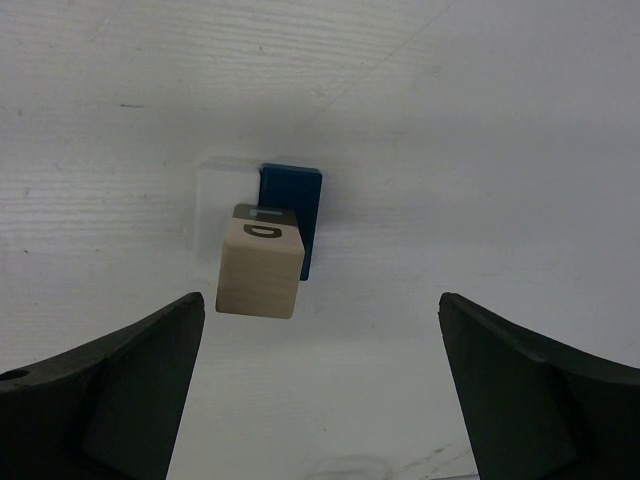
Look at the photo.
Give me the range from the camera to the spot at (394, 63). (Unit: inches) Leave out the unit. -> 7.4
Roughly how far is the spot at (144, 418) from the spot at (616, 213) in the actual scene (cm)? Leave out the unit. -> 27.3
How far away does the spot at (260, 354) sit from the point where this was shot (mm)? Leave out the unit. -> 239
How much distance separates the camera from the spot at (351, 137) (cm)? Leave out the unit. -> 19.9
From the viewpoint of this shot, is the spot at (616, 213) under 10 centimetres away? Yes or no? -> no
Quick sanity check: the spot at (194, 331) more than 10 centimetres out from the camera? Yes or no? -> yes
